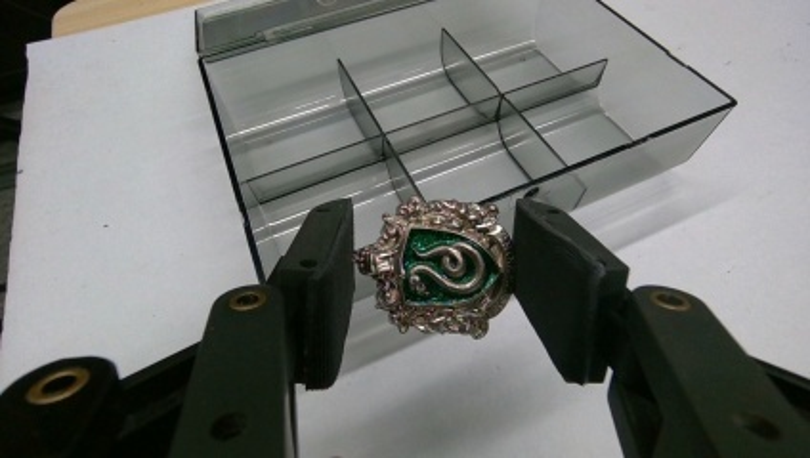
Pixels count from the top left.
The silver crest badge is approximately 35 mm in width.
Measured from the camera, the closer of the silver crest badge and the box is the silver crest badge.
